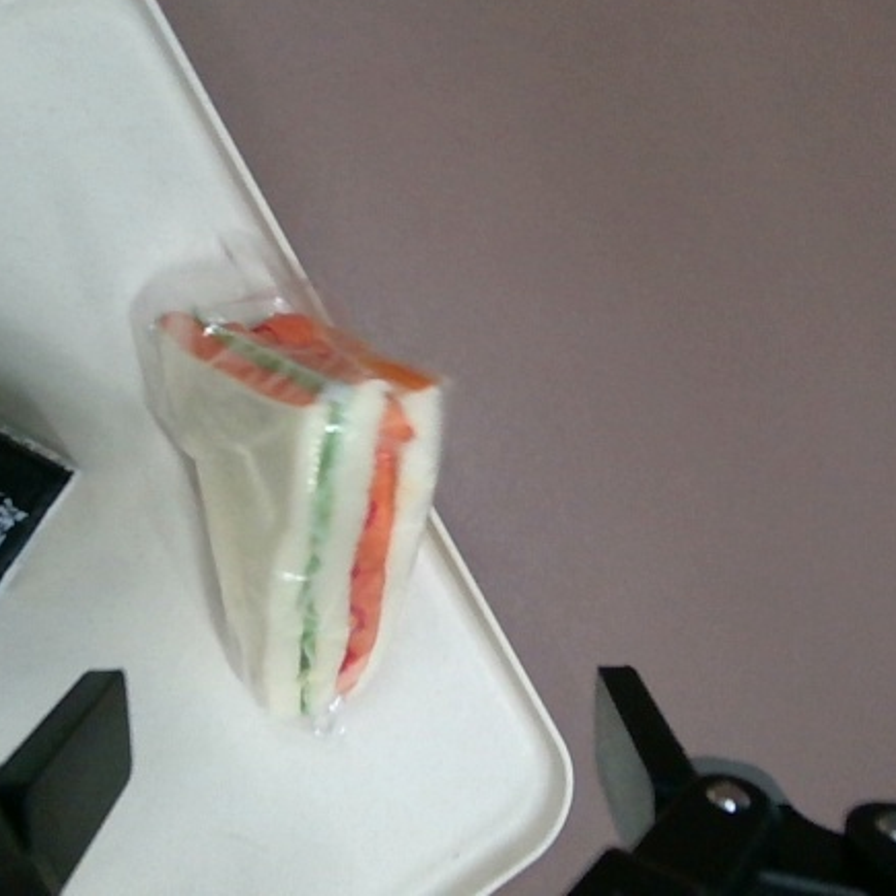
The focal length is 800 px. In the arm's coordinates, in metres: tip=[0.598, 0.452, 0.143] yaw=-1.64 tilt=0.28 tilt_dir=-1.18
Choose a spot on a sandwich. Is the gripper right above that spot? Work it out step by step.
Sandwich: pixel (305, 518)
Where the gripper would land: (320, 583)
Error right in the picture ≈ -0.006 m
Error up in the picture ≈ 0.022 m
Picture right, in the arm's axes = (cos(yaw), sin(yaw)) = (cos(-1.64), sin(-1.64)) = (-0.069, -0.998)
Picture up, in the arm's axes = (-sin(yaw), cos(yaw)) = (0.998, -0.069)
Move = error right × picture right + error up × picture up = -0.006 × (-0.069, -0.998) + 0.022 × (0.998, -0.069) = (0.022, 0.004) m
Target = tip + move = (0.598, 0.452) + (0.022, 0.004) = (0.620, 0.456) m
Distance to move = √(0.022² + 0.004²) = 0.022 m
Lined up (within 0.02 m)? 0.022 ≥ 0.02, so no
